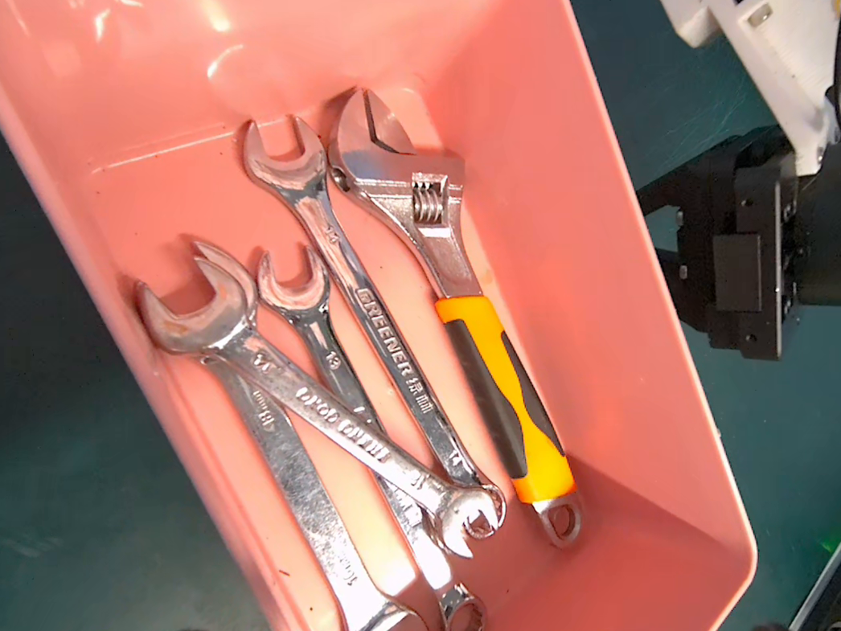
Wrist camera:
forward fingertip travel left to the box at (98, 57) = 3.0 in
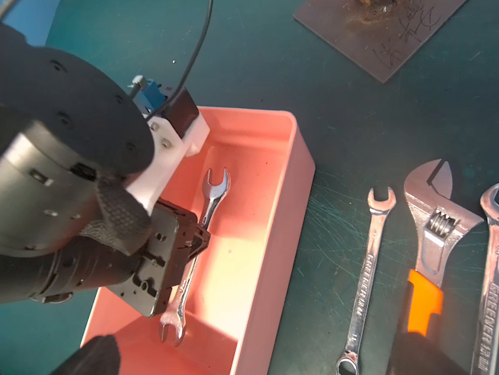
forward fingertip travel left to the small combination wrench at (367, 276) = 5.1 in
